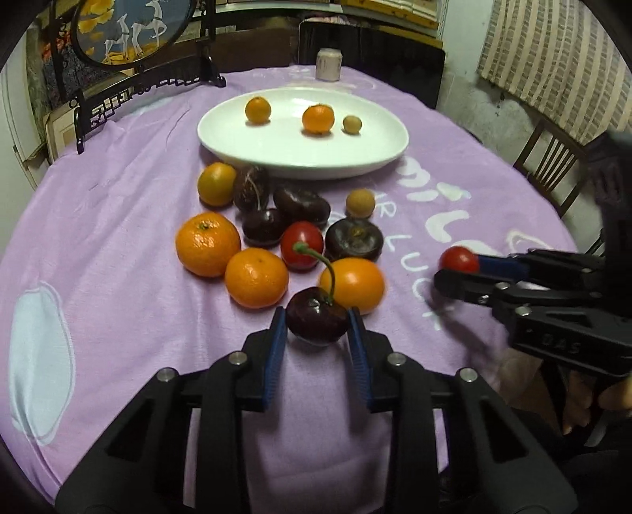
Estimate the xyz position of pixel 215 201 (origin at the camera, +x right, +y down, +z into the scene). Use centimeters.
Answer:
(-8.4, -4.2, 18.9)

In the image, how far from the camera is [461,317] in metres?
0.150

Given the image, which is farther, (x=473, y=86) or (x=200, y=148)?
(x=473, y=86)

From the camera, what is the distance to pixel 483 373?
0.117 meters

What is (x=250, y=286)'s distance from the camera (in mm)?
131

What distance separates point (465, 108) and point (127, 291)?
1.845 metres

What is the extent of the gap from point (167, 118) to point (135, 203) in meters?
0.259

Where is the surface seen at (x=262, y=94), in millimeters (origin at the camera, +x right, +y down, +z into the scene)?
(-85, -249, 322)

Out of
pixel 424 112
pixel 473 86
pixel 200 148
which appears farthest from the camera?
pixel 473 86

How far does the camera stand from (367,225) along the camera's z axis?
0.173m

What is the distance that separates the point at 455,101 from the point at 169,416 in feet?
6.216

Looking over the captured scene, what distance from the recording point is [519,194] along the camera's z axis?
26.2cm

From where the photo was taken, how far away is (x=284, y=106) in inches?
13.05

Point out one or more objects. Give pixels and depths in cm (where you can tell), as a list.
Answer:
- white oval plate [367, 154]
- dark cherry [316, 318]: 11.0 cm
- chair [553, 166]

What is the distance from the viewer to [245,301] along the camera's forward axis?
13.2 cm

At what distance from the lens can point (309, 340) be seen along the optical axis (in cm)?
11.4

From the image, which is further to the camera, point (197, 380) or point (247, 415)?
point (247, 415)

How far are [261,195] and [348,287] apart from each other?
3.96 inches
